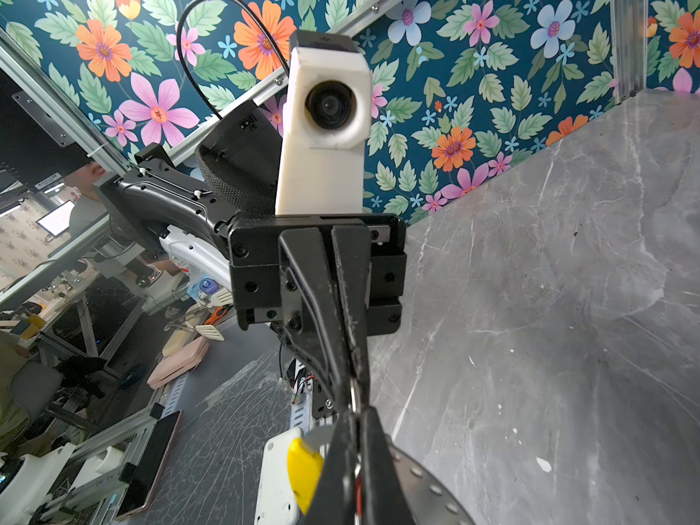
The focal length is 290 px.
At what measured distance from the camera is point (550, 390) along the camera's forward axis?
327 millimetres

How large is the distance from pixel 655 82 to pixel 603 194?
342 millimetres

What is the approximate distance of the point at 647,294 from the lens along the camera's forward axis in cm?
33.5

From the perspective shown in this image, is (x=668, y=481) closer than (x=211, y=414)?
Yes

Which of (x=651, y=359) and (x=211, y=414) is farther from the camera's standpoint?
(x=211, y=414)

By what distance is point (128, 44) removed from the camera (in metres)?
0.534

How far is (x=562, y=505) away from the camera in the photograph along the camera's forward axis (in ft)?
0.871

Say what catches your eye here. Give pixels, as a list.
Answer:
- sleeve (302, 468)

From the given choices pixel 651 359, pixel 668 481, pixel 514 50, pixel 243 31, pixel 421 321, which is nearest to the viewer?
pixel 668 481

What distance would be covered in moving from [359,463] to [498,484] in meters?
0.306

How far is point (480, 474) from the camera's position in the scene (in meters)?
0.313

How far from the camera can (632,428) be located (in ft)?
0.892

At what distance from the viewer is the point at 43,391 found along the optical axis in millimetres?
2029

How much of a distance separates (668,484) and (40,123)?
1.122m

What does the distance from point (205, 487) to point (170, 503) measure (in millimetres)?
77

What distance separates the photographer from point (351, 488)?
6.6cm

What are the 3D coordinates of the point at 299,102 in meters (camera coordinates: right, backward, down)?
(-0.020, -0.119, -0.061)

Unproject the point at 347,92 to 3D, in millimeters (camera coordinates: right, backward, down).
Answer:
(-1, -120, -66)
